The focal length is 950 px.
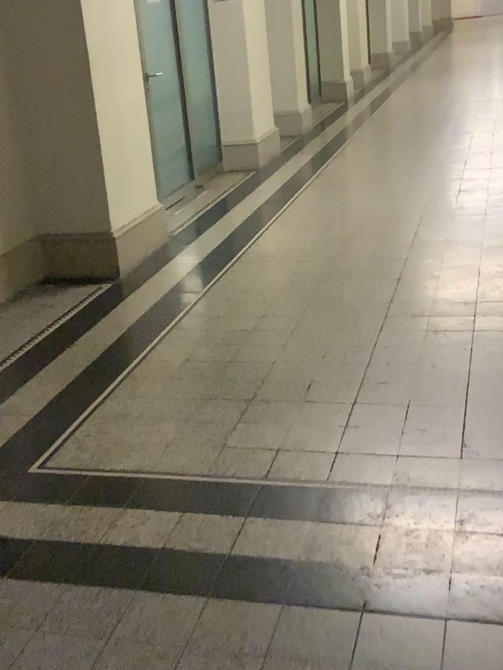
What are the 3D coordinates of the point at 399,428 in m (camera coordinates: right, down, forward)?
(0.51, 0.32, 3.36)

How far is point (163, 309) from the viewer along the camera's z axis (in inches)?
191

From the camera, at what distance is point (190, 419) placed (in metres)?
3.60

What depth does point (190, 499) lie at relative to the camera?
3.03 m

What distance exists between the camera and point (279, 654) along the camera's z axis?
7.49ft

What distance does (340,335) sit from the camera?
427cm

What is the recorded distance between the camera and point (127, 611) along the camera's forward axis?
249 cm

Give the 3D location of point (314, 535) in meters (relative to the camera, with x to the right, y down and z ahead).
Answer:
(0.18, 0.57, 2.76)

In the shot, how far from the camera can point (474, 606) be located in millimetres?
2390

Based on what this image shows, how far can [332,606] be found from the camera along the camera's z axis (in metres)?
2.44

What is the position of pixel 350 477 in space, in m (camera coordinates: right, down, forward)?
(0.31, 0.45, 3.06)

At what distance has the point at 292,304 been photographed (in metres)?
4.74
